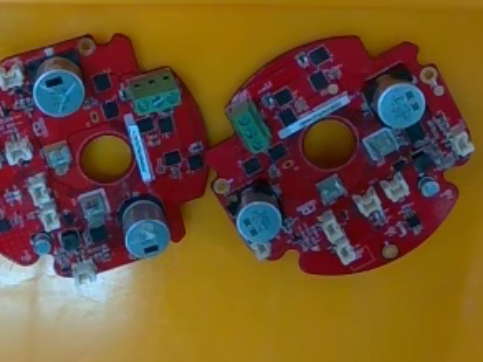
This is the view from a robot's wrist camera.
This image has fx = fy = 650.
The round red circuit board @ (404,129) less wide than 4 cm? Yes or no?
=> No.
